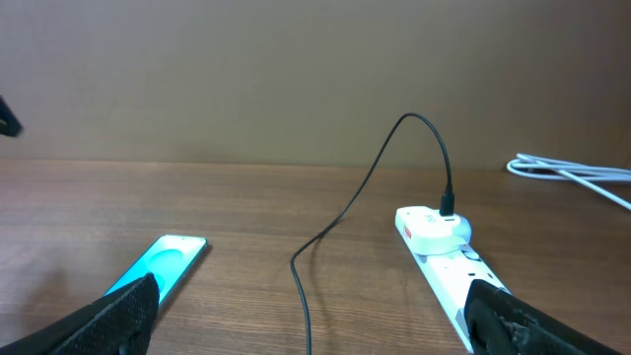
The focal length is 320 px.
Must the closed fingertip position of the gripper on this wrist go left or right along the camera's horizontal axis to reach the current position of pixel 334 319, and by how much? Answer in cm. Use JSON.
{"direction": "right", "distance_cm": 2.2}

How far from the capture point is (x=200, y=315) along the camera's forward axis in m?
0.32

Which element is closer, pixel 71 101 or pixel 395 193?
pixel 395 193

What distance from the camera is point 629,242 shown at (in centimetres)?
41.2

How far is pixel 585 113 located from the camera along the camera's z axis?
56.6 centimetres

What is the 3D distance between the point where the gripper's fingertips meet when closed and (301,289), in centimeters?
26.4

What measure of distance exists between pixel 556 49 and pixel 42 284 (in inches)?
31.51

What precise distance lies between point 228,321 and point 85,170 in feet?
1.72

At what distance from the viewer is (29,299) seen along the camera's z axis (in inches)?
13.21

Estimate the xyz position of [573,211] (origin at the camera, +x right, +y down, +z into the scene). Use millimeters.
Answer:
(396, 53, 480)

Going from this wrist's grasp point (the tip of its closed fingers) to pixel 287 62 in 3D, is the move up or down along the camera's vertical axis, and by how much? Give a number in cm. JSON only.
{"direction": "up", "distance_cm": 23.9}

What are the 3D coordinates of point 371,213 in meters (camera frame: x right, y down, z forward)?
(0.088, 0.055, 0.481)

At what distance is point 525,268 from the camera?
369 millimetres

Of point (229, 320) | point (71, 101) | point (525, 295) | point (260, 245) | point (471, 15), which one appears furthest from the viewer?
point (71, 101)

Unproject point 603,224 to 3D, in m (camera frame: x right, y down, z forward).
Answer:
(0.412, 0.067, 0.447)

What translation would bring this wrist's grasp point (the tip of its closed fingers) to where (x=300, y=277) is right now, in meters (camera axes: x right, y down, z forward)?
(-0.014, 0.079, 0.267)

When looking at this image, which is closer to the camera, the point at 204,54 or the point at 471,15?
the point at 471,15

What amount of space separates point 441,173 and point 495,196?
10.9cm

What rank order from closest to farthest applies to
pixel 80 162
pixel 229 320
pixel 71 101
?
pixel 229 320 → pixel 71 101 → pixel 80 162

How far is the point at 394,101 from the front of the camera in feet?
1.92

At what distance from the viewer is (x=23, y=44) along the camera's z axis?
59.4cm

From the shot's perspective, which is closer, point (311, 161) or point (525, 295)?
point (525, 295)

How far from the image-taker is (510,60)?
1.772 ft

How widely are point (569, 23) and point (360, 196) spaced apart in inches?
17.15

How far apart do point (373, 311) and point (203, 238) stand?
0.791ft

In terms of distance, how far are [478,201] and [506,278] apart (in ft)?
0.59

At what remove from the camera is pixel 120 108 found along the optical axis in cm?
63.4
